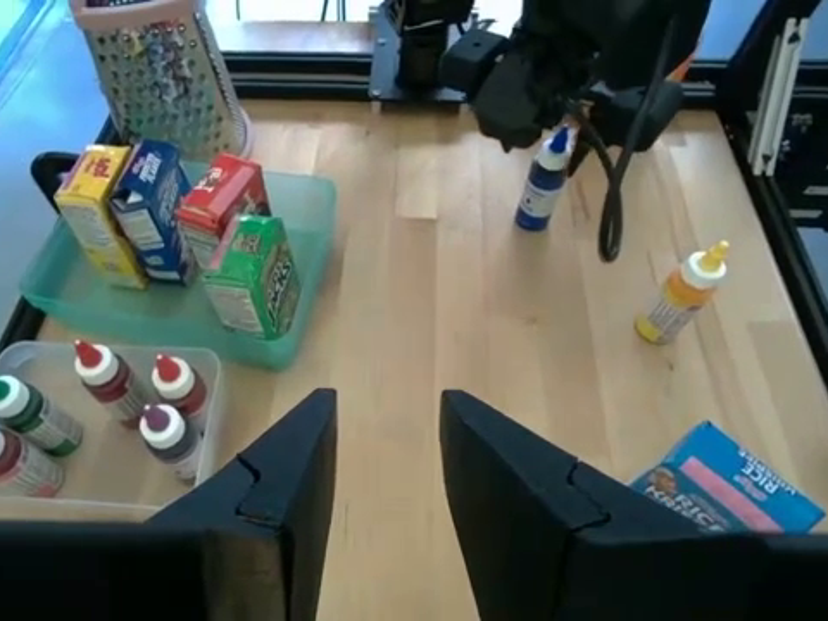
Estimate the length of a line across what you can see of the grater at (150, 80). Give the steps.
Real size ≈ 12.0 cm
Endpoints: (108, 97), (219, 55)
Apparent size = √((219 − 108)² + (97 − 55)²) = 119 px
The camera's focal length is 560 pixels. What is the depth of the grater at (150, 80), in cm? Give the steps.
Depth = focal length × real size / apparent size = 560 × 12.0 / 119 = 56.5 cm
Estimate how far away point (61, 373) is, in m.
0.50
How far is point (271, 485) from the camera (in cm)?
6.7
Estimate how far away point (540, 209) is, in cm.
54.9
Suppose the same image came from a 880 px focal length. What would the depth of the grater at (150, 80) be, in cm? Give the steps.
Depth = focal length × real size / apparent size = 880 × 12.0 / 119 = 88.7 cm
